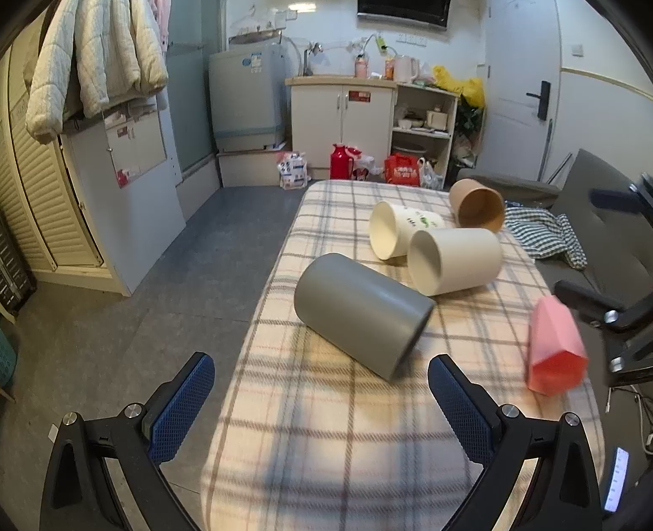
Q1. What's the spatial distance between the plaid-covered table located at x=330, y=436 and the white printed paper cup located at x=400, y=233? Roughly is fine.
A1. approx. 0.22 m

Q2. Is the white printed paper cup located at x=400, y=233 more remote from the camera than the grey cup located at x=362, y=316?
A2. yep

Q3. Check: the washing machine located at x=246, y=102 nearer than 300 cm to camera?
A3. yep

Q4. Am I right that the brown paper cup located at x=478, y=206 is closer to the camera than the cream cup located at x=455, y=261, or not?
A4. nope

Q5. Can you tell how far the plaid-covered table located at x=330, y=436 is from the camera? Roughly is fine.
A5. approx. 0.16 m

